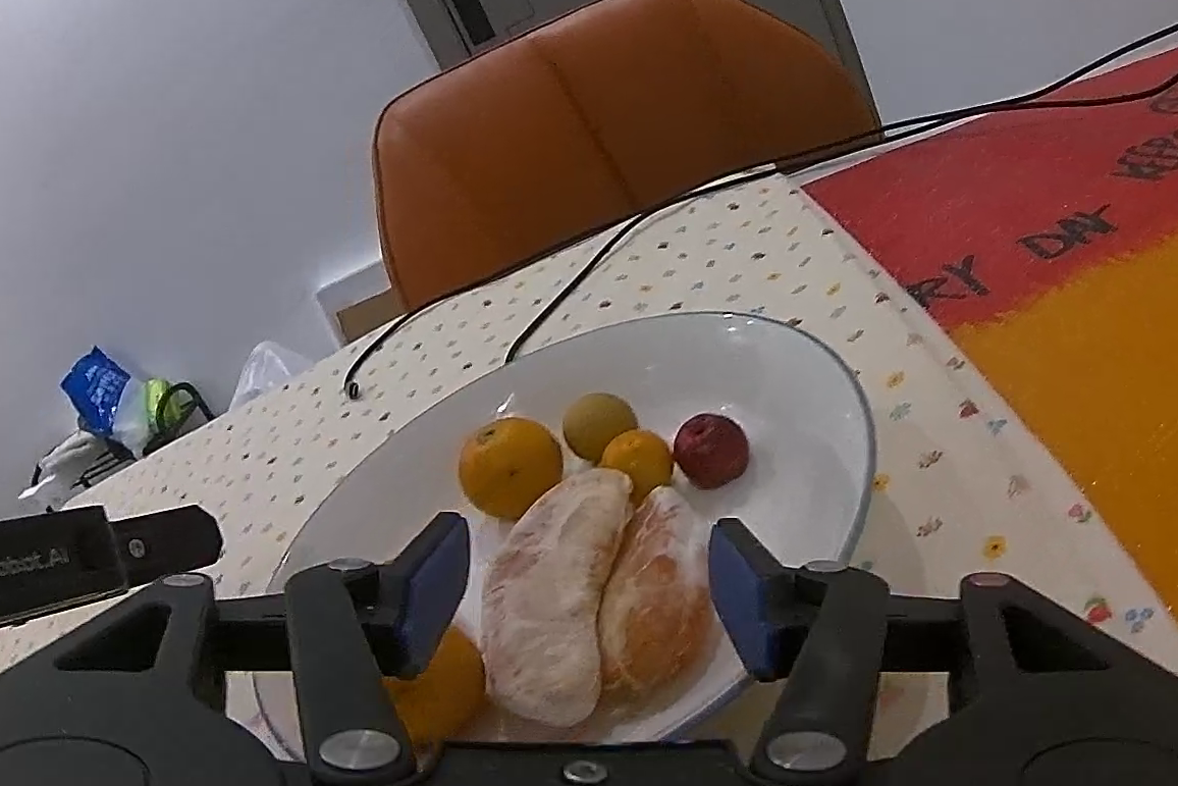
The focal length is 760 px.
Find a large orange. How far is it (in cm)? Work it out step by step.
Pixel: (510, 465)
Edges: (469, 500), (547, 429)
Size in the image = √((547 − 469)² + (500 − 429)²) = 105 px
Physical size ≈ 3.9 cm
Depth = focal length × physical size / size in the image = 760 × 3.9 / 105 = 28.2 cm
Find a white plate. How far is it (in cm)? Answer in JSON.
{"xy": [793, 396], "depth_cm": 23.7}
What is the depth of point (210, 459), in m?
0.512
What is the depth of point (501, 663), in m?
0.197
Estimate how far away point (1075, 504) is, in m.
0.174
